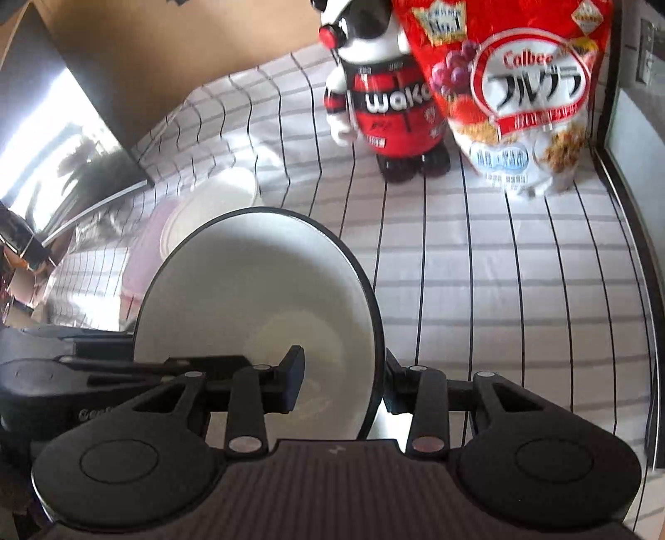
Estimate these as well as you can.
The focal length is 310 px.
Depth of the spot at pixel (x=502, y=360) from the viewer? It's 9.1 inches away.
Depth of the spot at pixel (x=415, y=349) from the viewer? It's 10.4 inches away.
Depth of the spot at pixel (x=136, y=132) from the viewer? It's 17.1 inches away.
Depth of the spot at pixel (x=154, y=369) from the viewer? It's 5.0 inches away.
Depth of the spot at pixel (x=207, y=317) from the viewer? It's 6.3 inches away.
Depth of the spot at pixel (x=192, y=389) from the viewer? It's 3.0 inches away.
